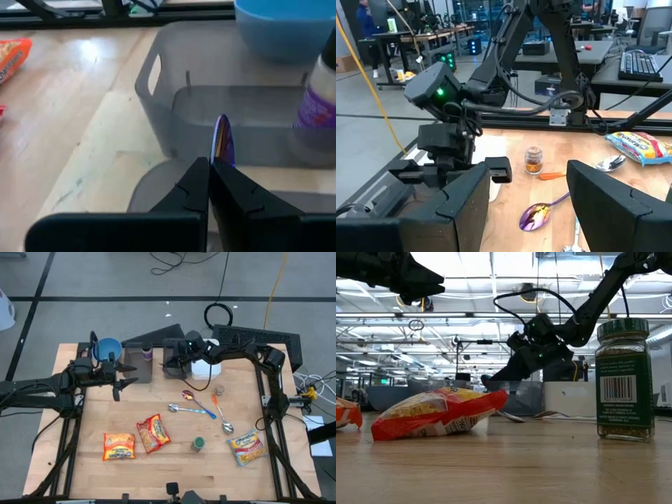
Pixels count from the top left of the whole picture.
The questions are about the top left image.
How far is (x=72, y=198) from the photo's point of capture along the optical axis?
0.210 metres

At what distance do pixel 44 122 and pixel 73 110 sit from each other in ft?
0.119

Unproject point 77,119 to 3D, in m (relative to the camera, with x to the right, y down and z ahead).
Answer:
(-0.112, -0.008, 0.289)

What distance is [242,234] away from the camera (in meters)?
0.060

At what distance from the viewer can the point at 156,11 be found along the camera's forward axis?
1.556ft

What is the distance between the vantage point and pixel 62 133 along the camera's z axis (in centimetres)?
27.4

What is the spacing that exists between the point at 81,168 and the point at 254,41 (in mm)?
243

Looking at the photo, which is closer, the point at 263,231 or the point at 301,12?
the point at 263,231

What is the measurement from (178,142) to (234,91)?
0.134 metres

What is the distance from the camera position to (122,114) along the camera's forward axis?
11.26 inches

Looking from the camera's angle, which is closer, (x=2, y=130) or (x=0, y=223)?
(x=0, y=223)

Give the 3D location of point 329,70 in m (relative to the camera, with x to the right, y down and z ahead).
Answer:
(0.104, -0.036, 0.136)

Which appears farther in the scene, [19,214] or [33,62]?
[33,62]

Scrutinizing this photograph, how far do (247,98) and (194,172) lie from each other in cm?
21.8

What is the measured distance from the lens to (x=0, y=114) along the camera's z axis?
29.5 centimetres

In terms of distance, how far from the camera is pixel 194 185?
74 mm

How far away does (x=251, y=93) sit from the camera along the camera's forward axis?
0.921ft

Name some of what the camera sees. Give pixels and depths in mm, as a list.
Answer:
- gray bins [242,119]: 253 mm
